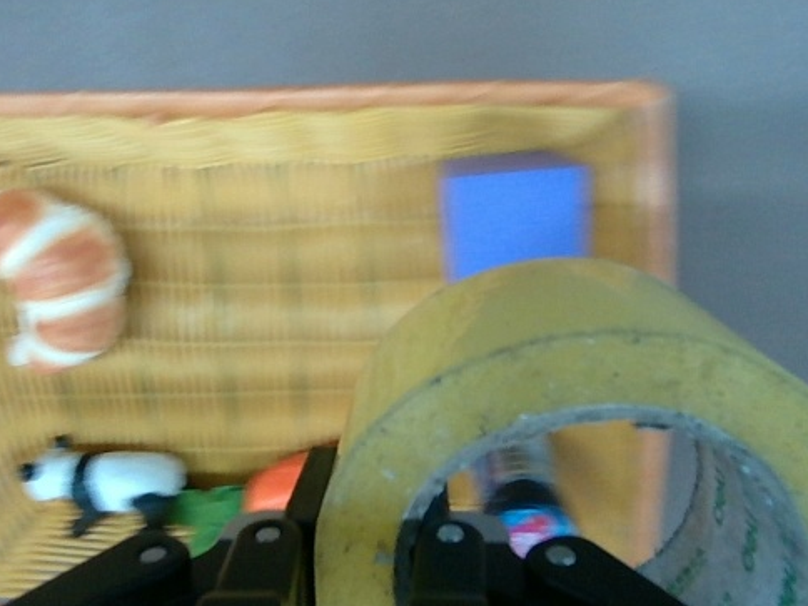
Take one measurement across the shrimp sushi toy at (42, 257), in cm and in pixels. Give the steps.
Physical size ≈ 9.4 cm
Endpoints: (8, 191), (94, 357)
Size in the image = √((94 − 8)² + (357 − 191)²) = 187 px
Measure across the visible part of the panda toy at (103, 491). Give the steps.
Physical size ≈ 8.6 cm
Endpoints: (23, 482), (170, 500)
Size in the image = √((170 − 23)² + (500 − 482)²) = 148 px
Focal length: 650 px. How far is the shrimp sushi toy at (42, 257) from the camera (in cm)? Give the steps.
Depth = focal length × physical size ÷ size in the image = 650 × 9.4 ÷ 187 = 32.7 cm
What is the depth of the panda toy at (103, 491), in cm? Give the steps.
Depth = focal length × physical size ÷ size in the image = 650 × 8.6 ÷ 148 = 37.8 cm
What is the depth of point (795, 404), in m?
0.111
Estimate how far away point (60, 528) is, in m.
0.385
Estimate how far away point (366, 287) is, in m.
0.369
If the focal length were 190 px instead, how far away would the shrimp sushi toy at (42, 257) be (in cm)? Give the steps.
Depth = focal length × physical size ÷ size in the image = 190 × 9.4 ÷ 187 = 9.6 cm
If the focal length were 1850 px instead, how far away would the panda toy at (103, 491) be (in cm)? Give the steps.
Depth = focal length × physical size ÷ size in the image = 1850 × 8.6 ÷ 148 = 107.5 cm
